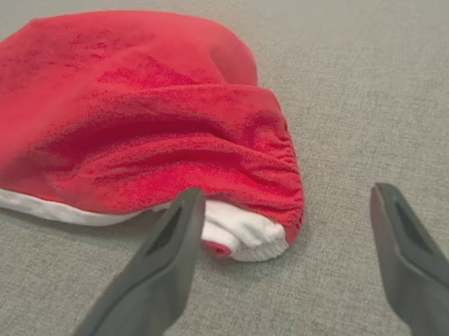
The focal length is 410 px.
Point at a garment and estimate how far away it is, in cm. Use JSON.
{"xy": [110, 112], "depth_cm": 15.9}
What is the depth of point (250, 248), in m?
0.17
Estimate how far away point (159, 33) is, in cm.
17.0
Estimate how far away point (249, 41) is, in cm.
31.0
